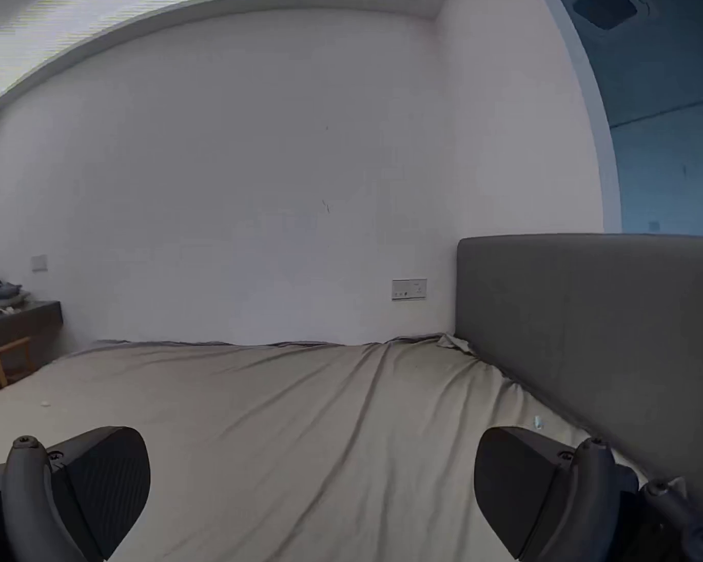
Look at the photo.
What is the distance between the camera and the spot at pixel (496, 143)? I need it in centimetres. 125.0 cm
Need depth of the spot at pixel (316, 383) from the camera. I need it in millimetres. 957 mm
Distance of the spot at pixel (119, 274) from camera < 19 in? No
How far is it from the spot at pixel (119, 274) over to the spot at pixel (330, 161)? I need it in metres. 1.241 m
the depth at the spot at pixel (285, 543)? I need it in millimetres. 330 mm
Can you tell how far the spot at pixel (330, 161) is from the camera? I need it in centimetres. 130.2 cm
